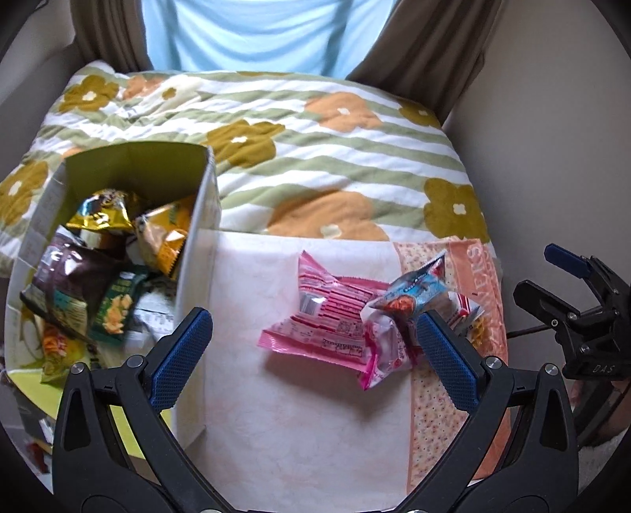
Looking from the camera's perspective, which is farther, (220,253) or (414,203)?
(414,203)

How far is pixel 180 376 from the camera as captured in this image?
0.237 feet

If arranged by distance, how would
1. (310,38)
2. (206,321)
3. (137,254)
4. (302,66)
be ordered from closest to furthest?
(206,321) < (137,254) < (310,38) < (302,66)

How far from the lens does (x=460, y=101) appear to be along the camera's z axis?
0.962m

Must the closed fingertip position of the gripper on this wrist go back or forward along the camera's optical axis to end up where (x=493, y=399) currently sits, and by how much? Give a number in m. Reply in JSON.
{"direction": "back", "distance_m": 0.081}

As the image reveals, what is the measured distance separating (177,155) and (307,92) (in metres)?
0.847

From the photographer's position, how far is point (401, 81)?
3.433 ft

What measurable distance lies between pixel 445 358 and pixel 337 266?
27.2 cm

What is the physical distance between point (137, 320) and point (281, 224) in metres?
0.431

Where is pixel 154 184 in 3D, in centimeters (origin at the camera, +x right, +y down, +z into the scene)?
(-21.8, -7.8, 26.7)

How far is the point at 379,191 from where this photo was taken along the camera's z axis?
702 millimetres

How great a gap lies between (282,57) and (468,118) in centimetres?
101.7

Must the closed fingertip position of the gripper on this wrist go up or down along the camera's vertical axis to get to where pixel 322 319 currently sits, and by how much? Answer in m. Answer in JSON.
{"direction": "down", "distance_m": 0.047}

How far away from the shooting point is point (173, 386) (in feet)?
0.218

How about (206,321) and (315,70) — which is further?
(315,70)

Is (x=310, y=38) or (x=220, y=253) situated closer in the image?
(x=220, y=253)

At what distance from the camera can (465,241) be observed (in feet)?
1.358

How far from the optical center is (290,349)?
255 mm

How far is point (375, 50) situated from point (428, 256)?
1.102 metres

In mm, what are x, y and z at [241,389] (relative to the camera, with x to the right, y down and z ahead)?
(-92, 180, 247)

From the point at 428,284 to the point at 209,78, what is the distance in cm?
113.0

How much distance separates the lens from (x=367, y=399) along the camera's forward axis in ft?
0.869

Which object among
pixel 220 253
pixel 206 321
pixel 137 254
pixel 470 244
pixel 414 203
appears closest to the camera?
pixel 206 321

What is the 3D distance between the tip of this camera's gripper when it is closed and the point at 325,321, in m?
0.127

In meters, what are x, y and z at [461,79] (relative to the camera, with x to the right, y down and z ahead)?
(0.745, -0.832, 0.871)

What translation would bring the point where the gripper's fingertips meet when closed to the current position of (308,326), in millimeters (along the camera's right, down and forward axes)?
(-8, 56, 118)

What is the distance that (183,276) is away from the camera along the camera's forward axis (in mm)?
175
